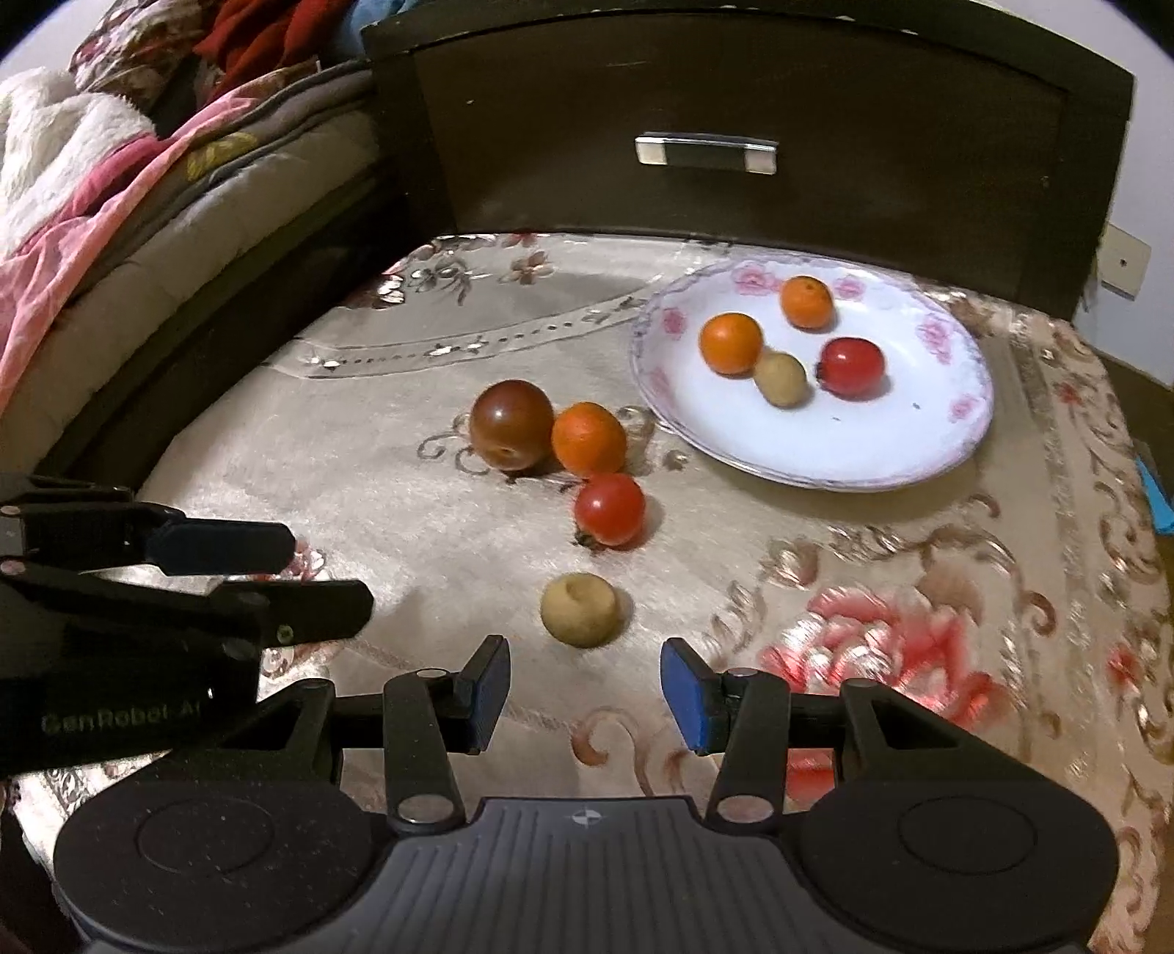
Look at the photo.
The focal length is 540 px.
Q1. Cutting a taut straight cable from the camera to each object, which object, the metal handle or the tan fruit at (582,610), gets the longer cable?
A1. The metal handle

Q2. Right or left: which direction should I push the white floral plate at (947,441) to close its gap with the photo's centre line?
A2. Left

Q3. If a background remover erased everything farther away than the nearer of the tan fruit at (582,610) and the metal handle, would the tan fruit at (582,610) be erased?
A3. No

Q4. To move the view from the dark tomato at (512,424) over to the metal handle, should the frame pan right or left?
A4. Right

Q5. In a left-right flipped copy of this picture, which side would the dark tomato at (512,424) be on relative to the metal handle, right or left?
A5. Right

